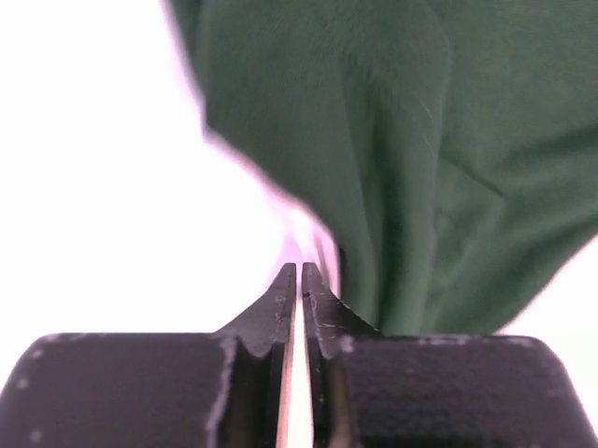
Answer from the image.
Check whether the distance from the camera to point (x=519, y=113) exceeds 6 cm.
Yes.

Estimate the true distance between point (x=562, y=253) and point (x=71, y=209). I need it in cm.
21.7

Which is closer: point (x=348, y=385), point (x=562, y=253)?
point (x=348, y=385)

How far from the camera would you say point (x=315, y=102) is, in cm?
13.2

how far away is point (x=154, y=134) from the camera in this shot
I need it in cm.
13.9

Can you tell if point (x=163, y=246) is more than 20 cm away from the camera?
No.

